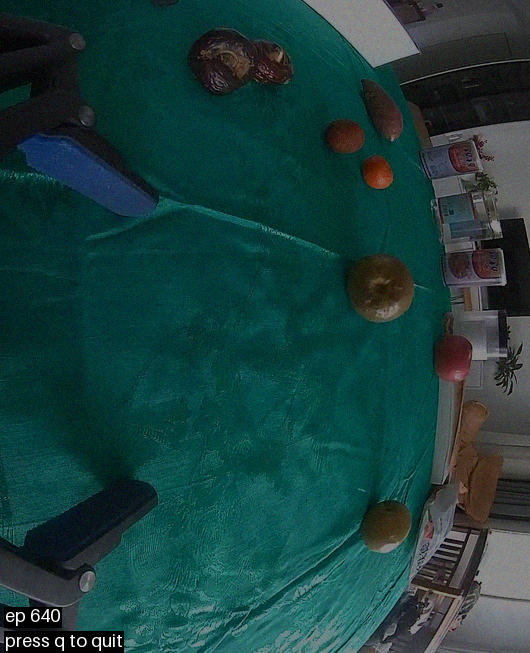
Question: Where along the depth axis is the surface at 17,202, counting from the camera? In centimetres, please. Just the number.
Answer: 7.6

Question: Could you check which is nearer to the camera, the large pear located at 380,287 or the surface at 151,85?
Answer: surface at 151,85

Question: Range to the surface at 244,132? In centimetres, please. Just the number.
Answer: 15.6

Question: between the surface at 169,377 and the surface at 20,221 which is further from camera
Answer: surface at 169,377

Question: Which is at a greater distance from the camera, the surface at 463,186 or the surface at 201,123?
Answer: surface at 463,186

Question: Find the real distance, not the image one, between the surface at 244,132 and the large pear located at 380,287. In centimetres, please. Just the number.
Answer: 12.9

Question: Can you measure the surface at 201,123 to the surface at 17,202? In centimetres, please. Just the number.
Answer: 9.9

